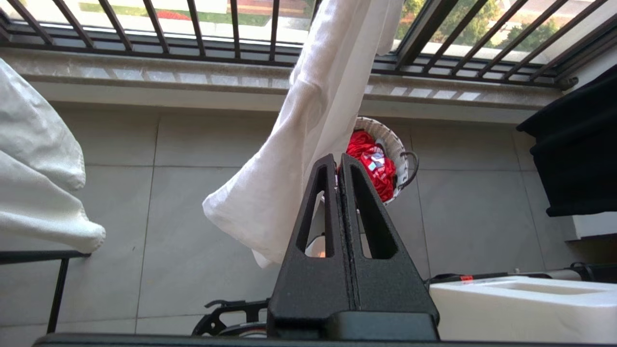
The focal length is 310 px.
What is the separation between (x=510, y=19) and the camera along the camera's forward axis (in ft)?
3.769

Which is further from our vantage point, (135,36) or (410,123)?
(410,123)

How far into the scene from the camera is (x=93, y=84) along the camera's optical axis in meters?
1.101

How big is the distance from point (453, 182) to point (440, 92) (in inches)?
17.85

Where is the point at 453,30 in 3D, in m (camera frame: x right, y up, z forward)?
(0.516, 0.525, 1.107)

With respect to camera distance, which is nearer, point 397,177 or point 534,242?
point 397,177

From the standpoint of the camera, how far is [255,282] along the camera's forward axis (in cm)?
120.6

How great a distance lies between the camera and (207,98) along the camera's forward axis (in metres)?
1.242

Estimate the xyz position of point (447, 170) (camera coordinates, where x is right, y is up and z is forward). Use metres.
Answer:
(0.678, 0.033, 1.522)

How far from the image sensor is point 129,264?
1140 mm

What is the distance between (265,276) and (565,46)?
5.038 feet

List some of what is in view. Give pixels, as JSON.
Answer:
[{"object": "garment", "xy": [309, 145]}]

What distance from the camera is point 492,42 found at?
4.202 ft

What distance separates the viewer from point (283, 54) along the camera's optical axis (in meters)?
1.184

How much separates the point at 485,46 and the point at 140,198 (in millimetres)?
1544

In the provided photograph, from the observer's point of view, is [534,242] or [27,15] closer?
[27,15]

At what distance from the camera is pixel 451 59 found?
4.288 ft

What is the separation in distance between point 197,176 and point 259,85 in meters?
0.453
